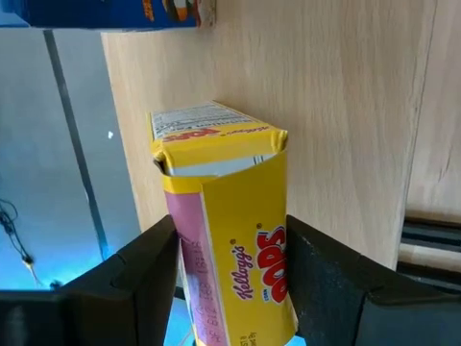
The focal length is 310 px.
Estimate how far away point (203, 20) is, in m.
0.165
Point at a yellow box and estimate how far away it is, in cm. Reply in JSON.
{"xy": [227, 221], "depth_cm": 8.5}
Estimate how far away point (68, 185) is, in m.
2.024
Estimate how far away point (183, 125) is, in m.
0.113
